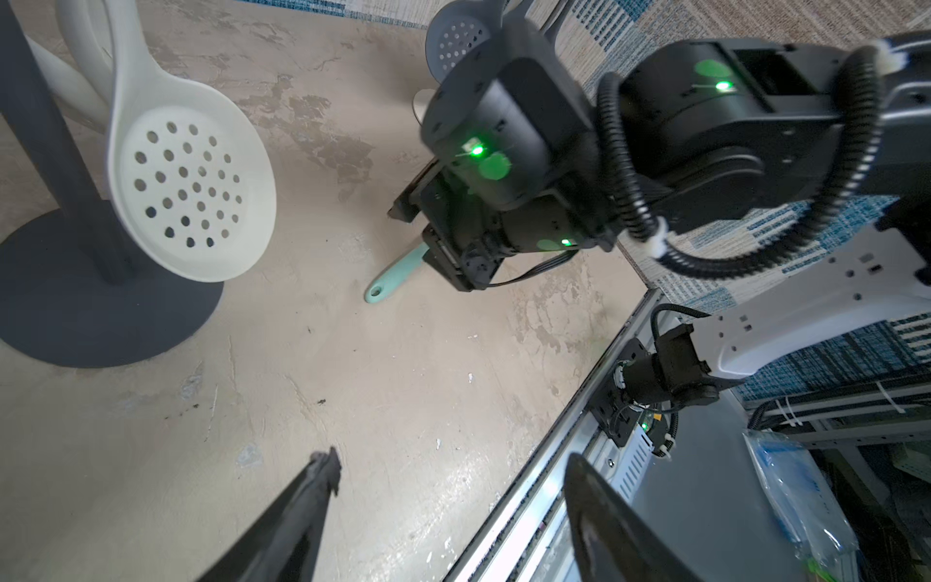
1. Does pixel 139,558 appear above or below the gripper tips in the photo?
In the photo, pixel 139,558 is below the gripper tips.
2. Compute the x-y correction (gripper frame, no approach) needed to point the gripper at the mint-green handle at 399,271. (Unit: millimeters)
It's 56 millimeters left and 66 millimeters down in the gripper's frame.
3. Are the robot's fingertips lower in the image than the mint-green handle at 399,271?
Yes.
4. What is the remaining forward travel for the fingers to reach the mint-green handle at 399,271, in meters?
It's 0.266 meters.
